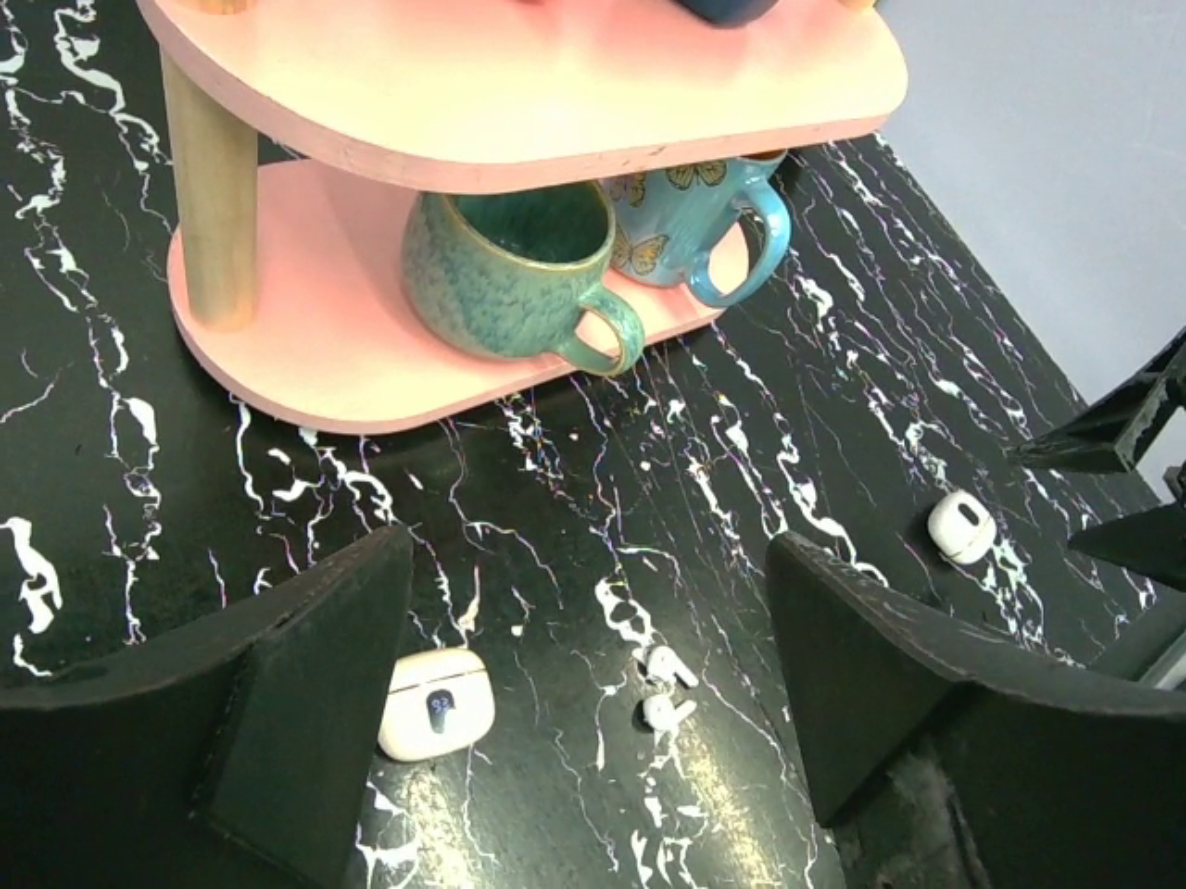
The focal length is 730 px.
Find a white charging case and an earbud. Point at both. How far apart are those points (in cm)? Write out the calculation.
White charging case: at (438, 712), depth ≈ 31.6 cm
Earbud: at (660, 713), depth ≈ 37.4 cm
Difference in the image plane ≈ 10.5 cm
Depth difference = 37.4 - 31.6 = 5.8 cm
Straight-line distance = sqrt(difference in the image plane^2 + depth difference^2) = sqrt(10.5^2 + 5.8^2) = 12.0 cm
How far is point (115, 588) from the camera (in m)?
0.310
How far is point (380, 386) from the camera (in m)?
0.373
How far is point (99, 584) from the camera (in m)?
0.308
